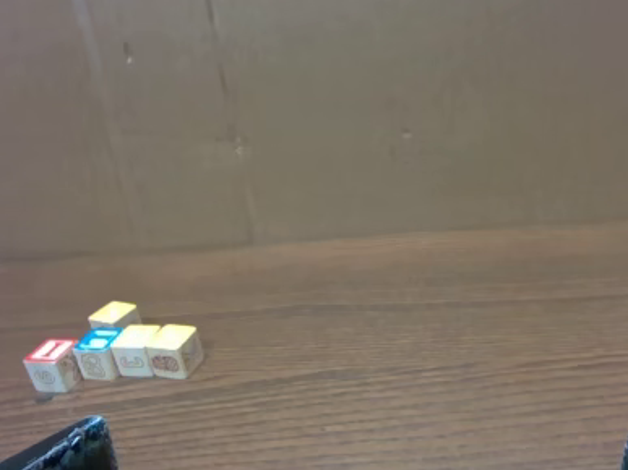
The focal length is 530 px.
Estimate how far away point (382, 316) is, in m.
0.474
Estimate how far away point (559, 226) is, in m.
0.614
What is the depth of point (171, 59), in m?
0.559
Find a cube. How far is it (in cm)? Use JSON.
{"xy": [51, 363], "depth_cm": 40.5}
